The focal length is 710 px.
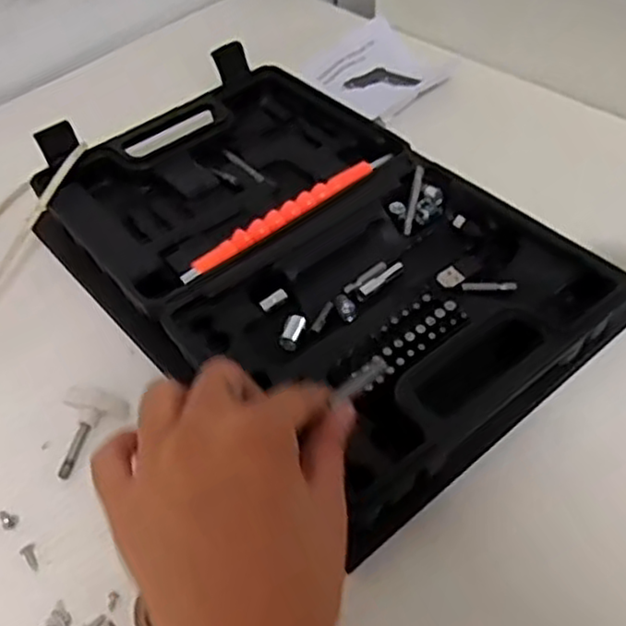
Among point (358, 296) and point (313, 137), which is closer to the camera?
point (358, 296)

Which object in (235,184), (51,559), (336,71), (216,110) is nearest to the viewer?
(51,559)

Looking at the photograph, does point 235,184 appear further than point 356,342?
Yes

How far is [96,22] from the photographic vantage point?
0.641 m

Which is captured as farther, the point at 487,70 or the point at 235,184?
the point at 487,70

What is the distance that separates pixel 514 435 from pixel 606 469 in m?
0.048

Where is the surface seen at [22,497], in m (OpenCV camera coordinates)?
(-0.149, 0.094, 0.364)

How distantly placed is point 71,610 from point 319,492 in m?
0.150

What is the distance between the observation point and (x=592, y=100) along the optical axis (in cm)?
56.4

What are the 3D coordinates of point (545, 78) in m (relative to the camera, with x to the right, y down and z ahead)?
(0.189, -0.191, 0.583)

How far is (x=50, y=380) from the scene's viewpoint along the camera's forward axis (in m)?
0.411

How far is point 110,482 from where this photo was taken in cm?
26.1

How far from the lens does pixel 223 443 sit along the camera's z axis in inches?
9.31

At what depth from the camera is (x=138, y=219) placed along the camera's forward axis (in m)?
0.470

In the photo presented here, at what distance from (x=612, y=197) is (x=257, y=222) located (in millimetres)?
321

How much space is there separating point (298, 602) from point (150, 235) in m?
0.295

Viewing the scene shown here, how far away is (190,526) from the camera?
0.229 metres

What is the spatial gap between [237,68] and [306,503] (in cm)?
40.3

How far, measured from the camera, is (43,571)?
0.337 meters

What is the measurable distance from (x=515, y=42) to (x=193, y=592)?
0.517 meters

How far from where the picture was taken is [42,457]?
14.94 inches

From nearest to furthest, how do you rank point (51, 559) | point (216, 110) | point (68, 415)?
1. point (51, 559)
2. point (68, 415)
3. point (216, 110)

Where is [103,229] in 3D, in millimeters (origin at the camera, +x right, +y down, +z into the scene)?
(-130, -52, 444)
